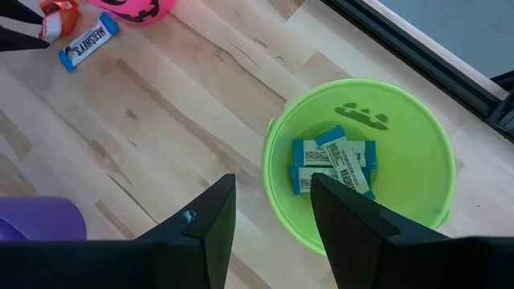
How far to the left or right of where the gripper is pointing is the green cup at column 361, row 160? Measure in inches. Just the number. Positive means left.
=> -4.3
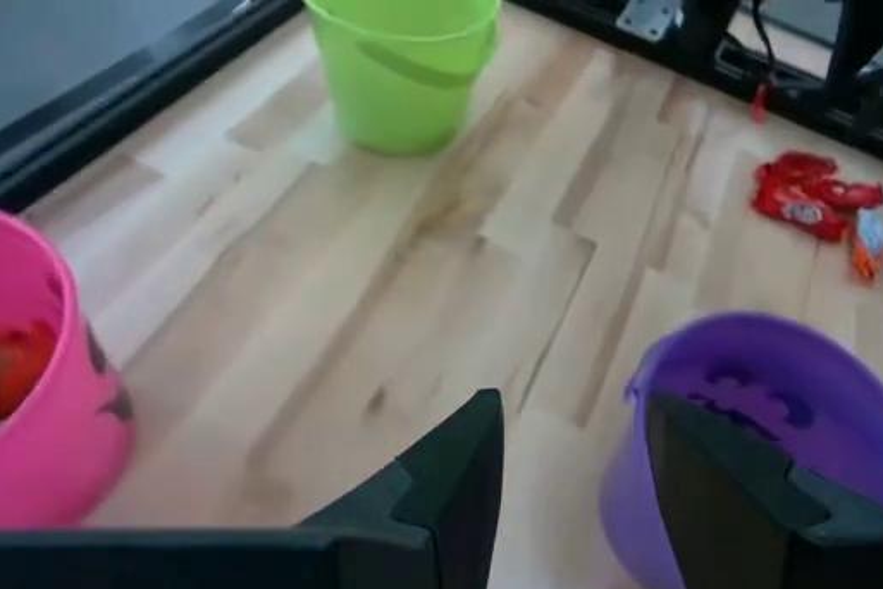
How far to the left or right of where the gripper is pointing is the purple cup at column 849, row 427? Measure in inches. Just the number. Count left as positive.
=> -6.4
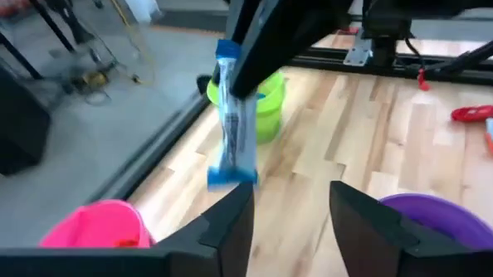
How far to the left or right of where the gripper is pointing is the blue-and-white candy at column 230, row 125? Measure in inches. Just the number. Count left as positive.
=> +1.2
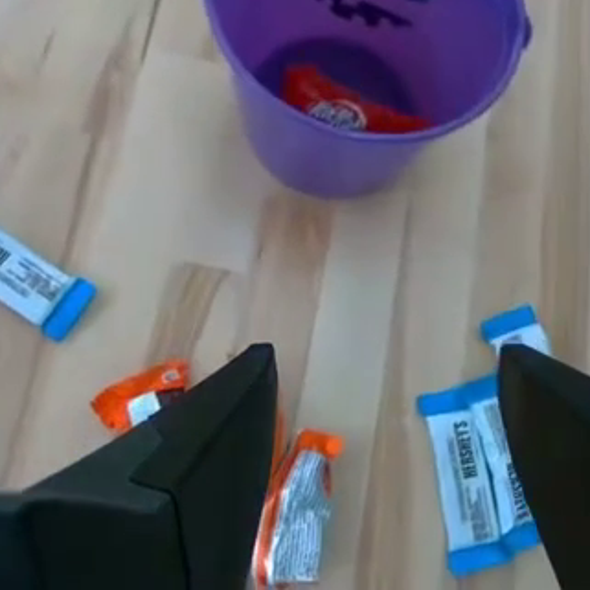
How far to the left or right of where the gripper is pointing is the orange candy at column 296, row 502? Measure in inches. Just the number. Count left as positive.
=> +1.2
